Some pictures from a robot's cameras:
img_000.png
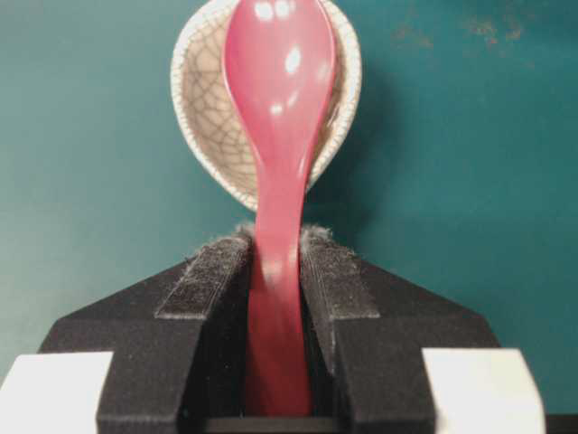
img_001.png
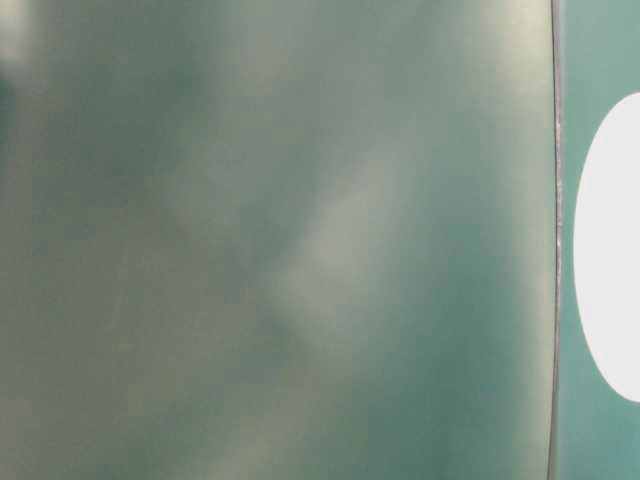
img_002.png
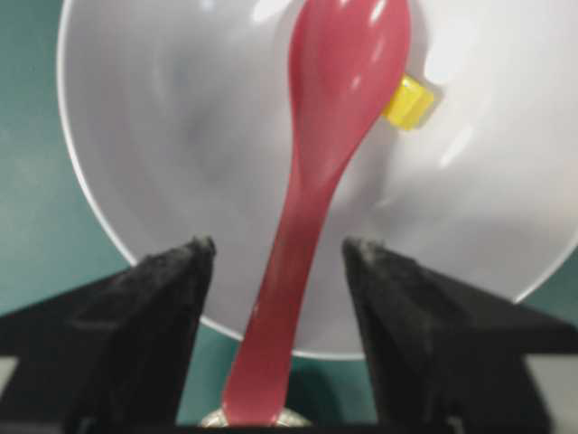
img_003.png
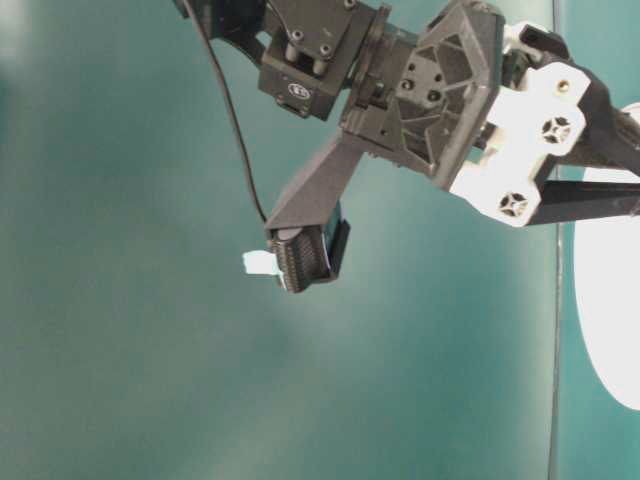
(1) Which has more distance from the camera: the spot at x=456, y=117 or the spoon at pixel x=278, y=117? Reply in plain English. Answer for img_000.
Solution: The spot at x=456, y=117 is deeper.
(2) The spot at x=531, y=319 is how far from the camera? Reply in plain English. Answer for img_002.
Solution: Maybe 3.4 in.
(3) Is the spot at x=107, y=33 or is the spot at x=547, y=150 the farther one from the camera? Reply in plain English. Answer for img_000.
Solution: The spot at x=107, y=33 is more distant.
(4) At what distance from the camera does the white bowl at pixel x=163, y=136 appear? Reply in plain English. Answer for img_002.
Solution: 7.8 in.
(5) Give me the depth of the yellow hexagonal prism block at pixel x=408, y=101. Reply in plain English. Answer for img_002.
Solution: Looks like 7.7 in.
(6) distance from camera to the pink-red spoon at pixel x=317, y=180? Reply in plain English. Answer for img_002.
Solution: I'd say 7.4 in.
